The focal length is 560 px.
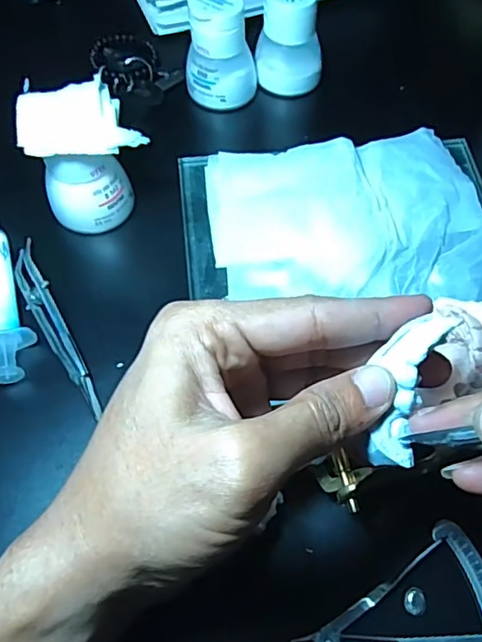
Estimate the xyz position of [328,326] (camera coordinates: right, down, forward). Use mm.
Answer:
(30, 2, 190)

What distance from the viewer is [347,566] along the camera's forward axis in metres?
0.260

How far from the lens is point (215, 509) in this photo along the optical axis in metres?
0.153

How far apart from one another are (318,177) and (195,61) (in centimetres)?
13.1

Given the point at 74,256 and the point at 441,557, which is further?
the point at 74,256

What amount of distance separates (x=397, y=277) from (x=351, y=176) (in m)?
0.075

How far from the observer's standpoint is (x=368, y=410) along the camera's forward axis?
0.181 meters

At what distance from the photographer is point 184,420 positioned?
169mm

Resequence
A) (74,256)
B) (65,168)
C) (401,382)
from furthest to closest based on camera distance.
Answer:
(74,256), (65,168), (401,382)

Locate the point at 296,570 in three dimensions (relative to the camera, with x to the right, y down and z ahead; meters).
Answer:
(0.027, 0.121, 0.260)

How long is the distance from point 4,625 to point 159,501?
0.059 m

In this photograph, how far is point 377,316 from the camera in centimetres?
19.2

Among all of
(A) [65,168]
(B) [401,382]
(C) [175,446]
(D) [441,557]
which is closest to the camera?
(C) [175,446]

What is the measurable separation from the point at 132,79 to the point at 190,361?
31.8 centimetres

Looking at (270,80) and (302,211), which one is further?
(270,80)

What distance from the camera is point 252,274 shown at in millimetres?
331

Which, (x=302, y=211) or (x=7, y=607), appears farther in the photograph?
(x=302, y=211)

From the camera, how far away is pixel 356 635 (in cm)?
24.0

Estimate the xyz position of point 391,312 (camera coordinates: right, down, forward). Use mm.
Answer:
(53, -2, 194)

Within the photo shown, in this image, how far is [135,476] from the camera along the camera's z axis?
16.2cm

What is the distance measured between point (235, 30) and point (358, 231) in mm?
166

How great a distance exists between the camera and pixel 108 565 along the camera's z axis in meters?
0.163
